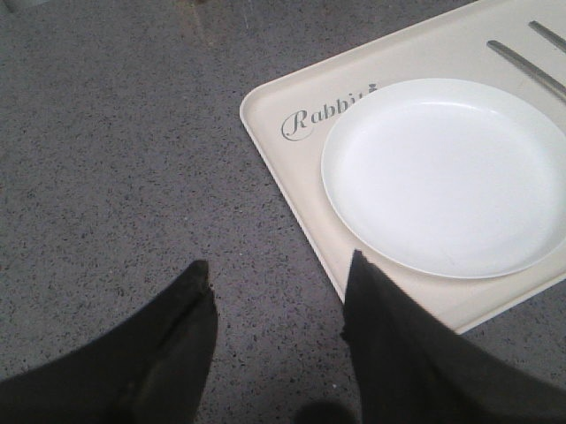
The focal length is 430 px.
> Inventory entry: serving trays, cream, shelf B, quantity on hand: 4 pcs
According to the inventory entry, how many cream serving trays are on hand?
The entry lists 4 pcs on hand.
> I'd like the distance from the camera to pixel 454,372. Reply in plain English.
Roughly 0.069 m.
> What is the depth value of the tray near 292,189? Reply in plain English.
The depth is 0.348 m.
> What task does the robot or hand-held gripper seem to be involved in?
Possibly setting or clearing a table
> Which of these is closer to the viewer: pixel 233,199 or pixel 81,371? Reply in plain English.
Should be pixel 81,371.
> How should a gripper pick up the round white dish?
Grip it gently by the rim and keep it level so that it doesn't slip or get damaged.
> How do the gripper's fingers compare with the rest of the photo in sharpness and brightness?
The fingers are dark and blurry, while the surface beyond them is brighter and clearer.
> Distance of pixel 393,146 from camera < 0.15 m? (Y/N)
N.
